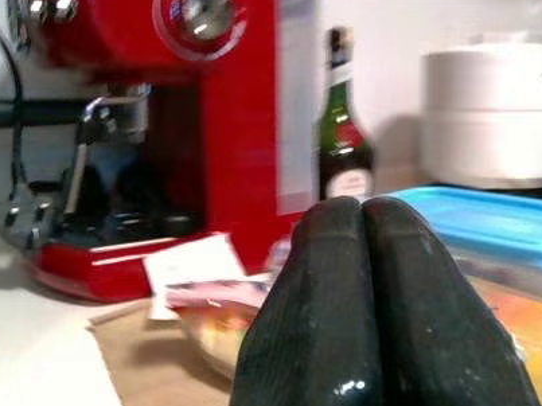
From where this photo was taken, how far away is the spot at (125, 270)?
Somewhere near 42.4 cm.

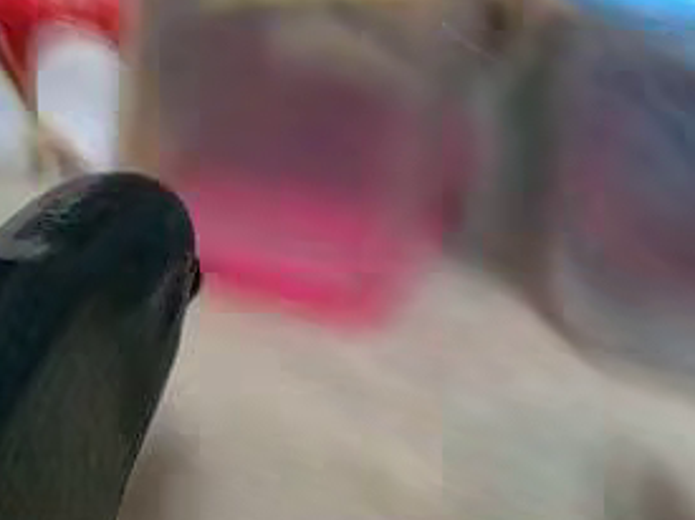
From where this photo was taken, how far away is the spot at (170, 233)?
Somewhere near 9.6 cm.

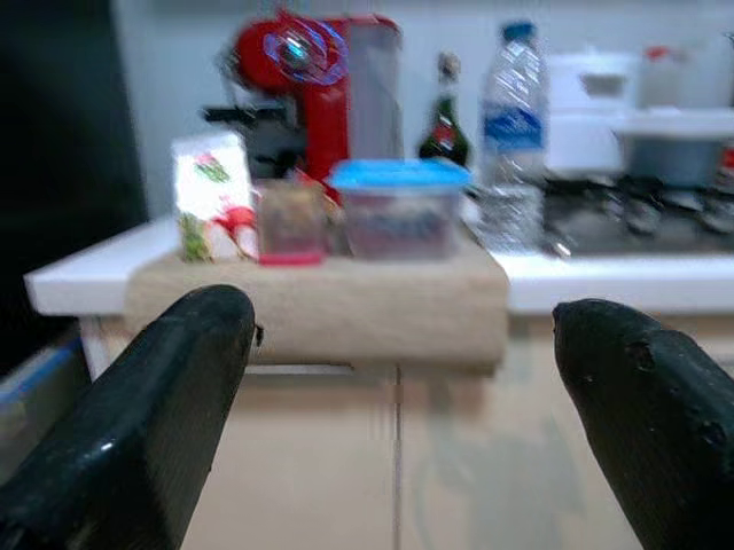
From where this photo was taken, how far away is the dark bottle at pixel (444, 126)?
Somewhere near 77.0 cm.

